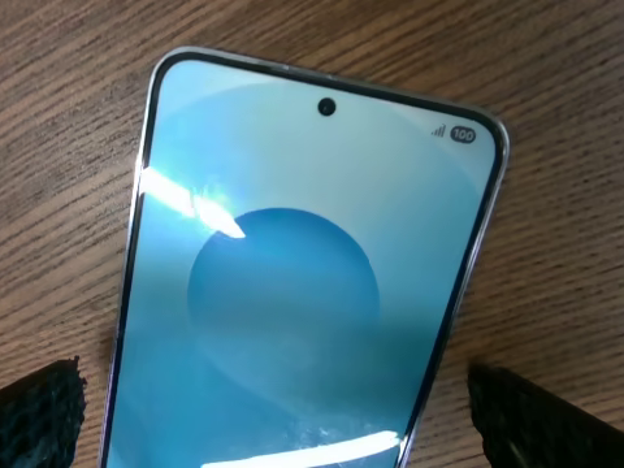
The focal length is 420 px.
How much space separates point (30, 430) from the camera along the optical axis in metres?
0.074

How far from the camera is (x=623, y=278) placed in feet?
0.320

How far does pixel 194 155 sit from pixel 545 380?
0.097m

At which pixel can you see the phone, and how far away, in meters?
(299, 286), 0.095 meters

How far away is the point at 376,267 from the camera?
0.094m

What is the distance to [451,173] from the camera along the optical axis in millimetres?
89

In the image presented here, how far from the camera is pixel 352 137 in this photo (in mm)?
88

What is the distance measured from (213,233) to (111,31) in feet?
0.163

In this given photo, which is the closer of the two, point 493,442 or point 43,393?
point 43,393

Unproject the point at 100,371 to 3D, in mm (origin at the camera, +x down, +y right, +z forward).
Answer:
(36, -56, 107)

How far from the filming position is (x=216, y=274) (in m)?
0.094

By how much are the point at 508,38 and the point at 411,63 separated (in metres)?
0.020

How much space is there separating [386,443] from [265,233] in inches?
2.31

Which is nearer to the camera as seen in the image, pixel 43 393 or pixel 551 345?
pixel 43 393

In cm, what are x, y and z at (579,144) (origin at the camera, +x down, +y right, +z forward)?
(-1.9, 5.6, 9.2)

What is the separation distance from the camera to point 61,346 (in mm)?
106

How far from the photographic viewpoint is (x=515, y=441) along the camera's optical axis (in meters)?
0.088
